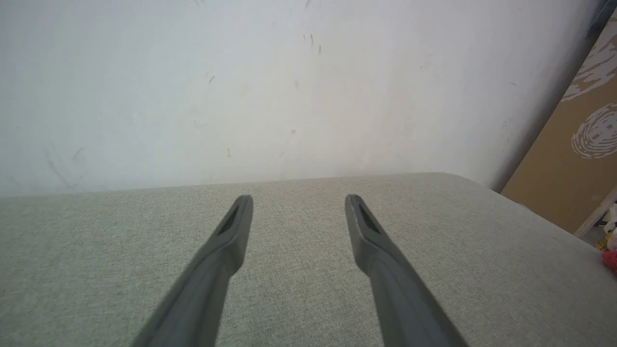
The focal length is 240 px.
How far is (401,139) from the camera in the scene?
0.60 metres

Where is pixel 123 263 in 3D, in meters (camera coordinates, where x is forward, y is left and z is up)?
(0.184, 0.147, -0.077)

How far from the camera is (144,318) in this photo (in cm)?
14.9

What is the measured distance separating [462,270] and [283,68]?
37.9 centimetres

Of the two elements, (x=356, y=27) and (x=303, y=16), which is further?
(x=356, y=27)

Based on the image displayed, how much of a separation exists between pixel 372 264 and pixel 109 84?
0.42 metres

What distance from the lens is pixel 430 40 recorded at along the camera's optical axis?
1.588 ft

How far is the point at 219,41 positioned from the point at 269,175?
26.1cm

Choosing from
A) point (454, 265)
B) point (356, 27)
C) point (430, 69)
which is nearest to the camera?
point (454, 265)

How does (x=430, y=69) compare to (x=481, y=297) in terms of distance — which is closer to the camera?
(x=481, y=297)

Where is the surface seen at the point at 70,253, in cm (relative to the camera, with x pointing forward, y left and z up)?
(18.5, 19.4, -7.1)

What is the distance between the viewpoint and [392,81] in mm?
500

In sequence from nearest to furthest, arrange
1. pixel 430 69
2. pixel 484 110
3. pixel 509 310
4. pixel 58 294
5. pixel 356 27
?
pixel 58 294 < pixel 509 310 < pixel 356 27 < pixel 430 69 < pixel 484 110

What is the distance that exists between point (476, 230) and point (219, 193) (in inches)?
13.79

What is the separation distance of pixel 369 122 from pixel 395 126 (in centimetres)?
7.8

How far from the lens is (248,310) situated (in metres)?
0.17

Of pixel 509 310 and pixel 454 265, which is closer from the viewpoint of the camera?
pixel 509 310

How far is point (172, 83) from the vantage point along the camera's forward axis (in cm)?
35.5

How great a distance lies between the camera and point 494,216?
0.37 m

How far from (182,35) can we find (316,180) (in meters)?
0.29

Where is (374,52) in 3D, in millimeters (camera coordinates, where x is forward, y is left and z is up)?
(452, -130, 221)

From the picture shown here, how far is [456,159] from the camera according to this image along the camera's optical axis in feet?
2.38

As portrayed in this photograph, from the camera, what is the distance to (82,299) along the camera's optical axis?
15.2cm
